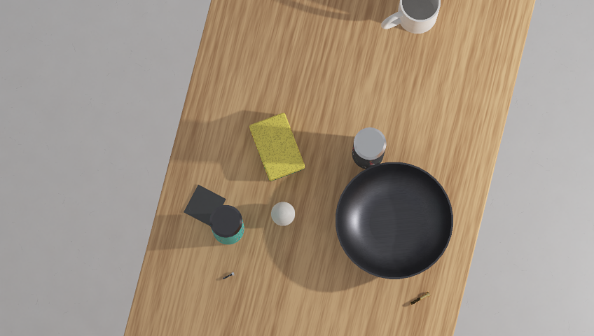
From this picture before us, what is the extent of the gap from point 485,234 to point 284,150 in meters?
1.000

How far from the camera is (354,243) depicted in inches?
166.85

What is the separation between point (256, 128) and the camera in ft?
13.941

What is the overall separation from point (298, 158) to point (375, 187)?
13.8 cm

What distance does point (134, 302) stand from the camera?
4.245 metres

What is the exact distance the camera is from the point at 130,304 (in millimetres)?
5131

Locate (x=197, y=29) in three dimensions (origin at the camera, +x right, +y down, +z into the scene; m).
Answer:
(-0.203, -0.281, 5.199)

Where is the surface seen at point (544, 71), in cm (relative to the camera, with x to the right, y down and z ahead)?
(50.2, -19.7, 518.8)

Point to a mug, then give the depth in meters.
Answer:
(414, 15), 4.299 meters

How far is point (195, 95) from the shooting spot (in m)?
4.287

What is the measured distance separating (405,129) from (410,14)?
0.642 feet

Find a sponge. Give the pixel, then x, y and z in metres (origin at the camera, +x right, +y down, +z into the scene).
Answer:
(277, 147), at (-0.033, -0.034, 4.245)

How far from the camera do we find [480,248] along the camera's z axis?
5.144 metres

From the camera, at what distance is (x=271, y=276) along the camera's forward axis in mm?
4250

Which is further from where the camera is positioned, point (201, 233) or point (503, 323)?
point (503, 323)

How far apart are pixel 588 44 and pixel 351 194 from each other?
112.1cm

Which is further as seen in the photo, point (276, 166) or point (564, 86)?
point (564, 86)

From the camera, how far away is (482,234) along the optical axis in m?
5.148

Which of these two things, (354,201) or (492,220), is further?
(492,220)
